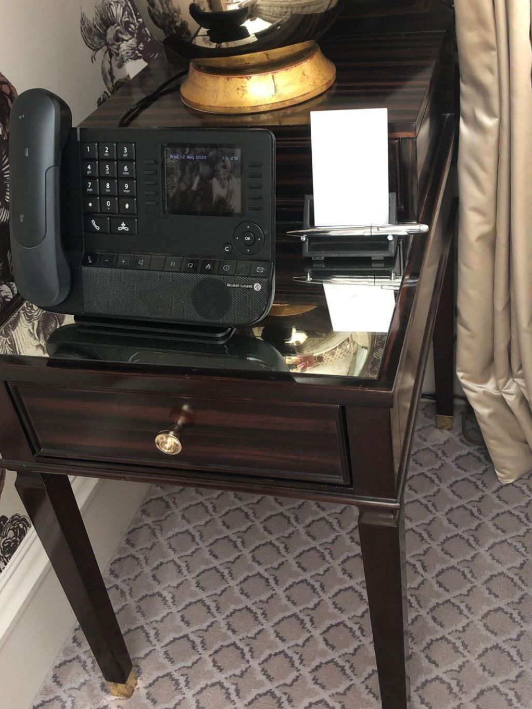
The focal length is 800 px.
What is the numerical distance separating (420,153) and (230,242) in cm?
30

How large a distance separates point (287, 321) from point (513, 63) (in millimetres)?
500

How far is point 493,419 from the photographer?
1399 mm

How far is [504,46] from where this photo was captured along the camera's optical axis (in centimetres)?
104

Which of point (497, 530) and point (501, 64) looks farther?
point (497, 530)

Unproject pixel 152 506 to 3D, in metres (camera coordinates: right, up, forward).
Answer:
(-0.22, -0.29, 1.56)

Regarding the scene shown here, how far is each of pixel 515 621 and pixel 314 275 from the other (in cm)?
67

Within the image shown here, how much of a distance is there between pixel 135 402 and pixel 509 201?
647mm

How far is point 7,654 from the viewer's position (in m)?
1.20

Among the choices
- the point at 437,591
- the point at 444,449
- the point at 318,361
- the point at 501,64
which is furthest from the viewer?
the point at 444,449

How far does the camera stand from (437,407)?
1.57 metres

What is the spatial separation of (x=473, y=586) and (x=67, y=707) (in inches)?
26.0

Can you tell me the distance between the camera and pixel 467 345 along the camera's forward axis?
1338 mm

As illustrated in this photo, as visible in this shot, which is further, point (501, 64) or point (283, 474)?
point (501, 64)

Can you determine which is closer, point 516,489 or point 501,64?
point 501,64

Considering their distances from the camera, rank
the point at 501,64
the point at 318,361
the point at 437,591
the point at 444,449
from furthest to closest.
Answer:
the point at 444,449, the point at 437,591, the point at 501,64, the point at 318,361

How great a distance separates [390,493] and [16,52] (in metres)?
0.81

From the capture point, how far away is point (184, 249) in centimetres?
84

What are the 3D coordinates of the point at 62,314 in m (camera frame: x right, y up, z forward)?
(-0.24, 0.05, 0.95)

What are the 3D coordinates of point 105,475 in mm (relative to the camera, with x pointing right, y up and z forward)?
(-187, -140, 945)

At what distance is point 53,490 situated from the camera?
1013 millimetres

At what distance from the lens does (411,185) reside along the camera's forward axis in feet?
3.05

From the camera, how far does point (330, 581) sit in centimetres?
136
